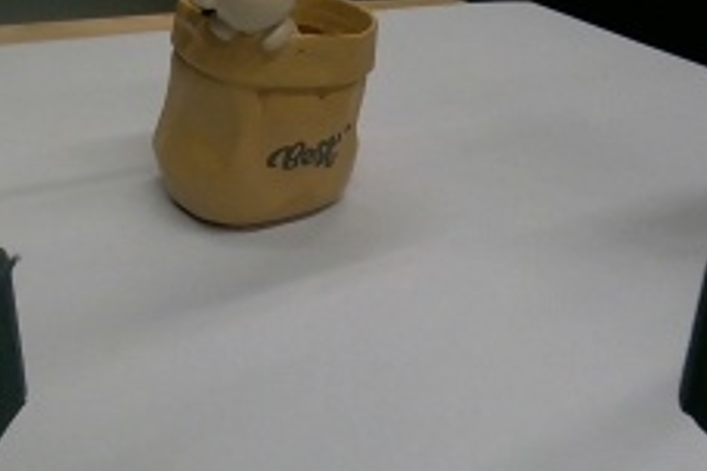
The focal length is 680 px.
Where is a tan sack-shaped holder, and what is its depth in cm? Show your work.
Pixel: (255, 140)
Edge pixels: (168, 89), (354, 122)
Apparent span = √((354 − 168)² + (122 − 89)²) = 189 px
Actual span ≈ 7.3 cm
Distance = focal length × actual span ÷ apparent span = 680 × 7.3 ÷ 189 = 26.3 cm
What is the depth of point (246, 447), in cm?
17.9
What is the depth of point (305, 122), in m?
0.247
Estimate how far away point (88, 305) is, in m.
0.219
